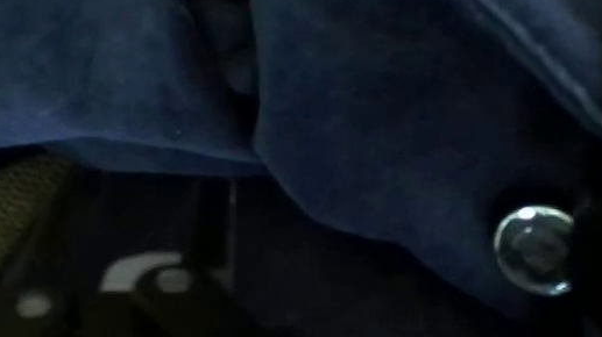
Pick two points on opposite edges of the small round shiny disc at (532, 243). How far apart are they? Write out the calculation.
Real size ≈ 1.9 cm
Edges: (531, 292), (534, 205)
Size in the image = √((534 − 531)² + (292 − 205)²) = 87 px
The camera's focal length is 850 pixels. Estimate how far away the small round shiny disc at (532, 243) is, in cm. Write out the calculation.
Depth = focal length × real size / size in the image = 850 × 1.9 / 87 = 18.6 cm
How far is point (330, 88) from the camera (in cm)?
18.4
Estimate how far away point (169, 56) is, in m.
0.191
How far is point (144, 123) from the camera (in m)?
0.197
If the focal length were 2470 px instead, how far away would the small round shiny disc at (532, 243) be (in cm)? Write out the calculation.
Depth = focal length × real size / size in the image = 2470 × 1.9 / 87 = 53.9 cm
